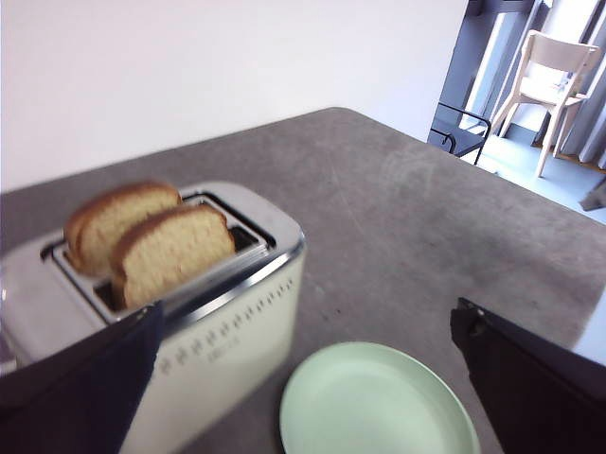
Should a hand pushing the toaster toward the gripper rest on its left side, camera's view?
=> yes
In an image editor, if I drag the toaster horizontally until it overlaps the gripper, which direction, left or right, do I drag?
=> right
